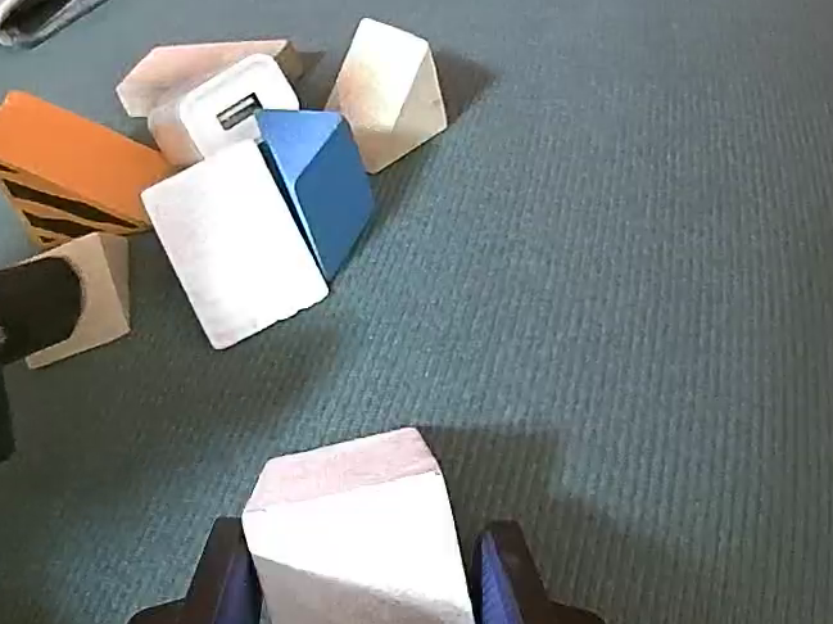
How wide must the gripper open to fit around the white block at (x=234, y=245), in inches? 1.2
I need the actual distance from the pale block at (x=392, y=100) to the orange block at (x=63, y=170), not the on-screen one. Give it in inches. 3.7
Actual length of the white block at (x=234, y=245), please. Give it in inches. 1.6
the depth at the orange block at (x=63, y=170), in inches? 8.2
Quick one: depth of the pale block at (x=392, y=100), in inches? 8.0
